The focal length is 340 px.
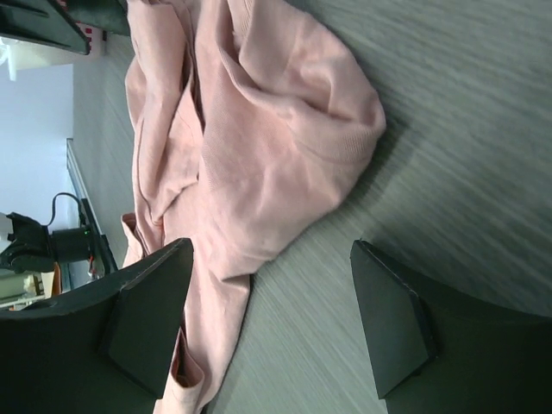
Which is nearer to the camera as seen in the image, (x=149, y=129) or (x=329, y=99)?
(x=329, y=99)

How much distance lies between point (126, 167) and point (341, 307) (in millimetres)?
362

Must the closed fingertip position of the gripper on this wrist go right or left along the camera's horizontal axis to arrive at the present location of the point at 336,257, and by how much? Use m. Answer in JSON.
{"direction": "right", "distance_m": 0.032}

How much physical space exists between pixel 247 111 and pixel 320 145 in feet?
0.219

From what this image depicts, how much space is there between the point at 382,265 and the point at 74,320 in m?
0.087

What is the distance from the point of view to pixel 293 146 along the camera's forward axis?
16.0cm

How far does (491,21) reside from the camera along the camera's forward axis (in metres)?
0.104

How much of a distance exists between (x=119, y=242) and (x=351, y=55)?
1.514ft

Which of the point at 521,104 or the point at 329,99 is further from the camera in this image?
the point at 329,99

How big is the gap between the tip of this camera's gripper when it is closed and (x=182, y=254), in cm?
3.8

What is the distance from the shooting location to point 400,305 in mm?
93

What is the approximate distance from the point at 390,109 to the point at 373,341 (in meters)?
0.088

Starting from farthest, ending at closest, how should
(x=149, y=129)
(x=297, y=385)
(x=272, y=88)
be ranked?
(x=149, y=129) > (x=297, y=385) > (x=272, y=88)

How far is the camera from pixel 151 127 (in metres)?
0.265

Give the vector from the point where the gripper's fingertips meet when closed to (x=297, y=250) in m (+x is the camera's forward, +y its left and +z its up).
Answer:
(0.038, -0.014, -0.006)

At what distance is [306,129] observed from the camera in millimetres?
140

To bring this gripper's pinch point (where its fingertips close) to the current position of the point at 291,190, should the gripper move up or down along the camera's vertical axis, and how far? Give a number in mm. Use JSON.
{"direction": "up", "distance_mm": 26}

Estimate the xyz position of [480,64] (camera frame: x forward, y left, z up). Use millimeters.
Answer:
(107, -65, 46)

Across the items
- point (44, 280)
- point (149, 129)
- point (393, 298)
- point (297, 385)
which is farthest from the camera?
point (44, 280)

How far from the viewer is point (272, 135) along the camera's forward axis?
0.175m

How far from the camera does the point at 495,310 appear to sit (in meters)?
0.072

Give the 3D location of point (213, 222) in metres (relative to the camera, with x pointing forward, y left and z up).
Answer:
(0.206, 0.039, -0.010)

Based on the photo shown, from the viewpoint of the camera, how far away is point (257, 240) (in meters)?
0.171

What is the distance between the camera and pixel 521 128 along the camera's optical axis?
0.100 metres

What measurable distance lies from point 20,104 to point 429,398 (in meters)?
0.885

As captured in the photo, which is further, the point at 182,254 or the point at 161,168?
the point at 161,168

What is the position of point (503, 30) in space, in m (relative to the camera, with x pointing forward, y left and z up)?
(0.101, -0.069, 0.053)
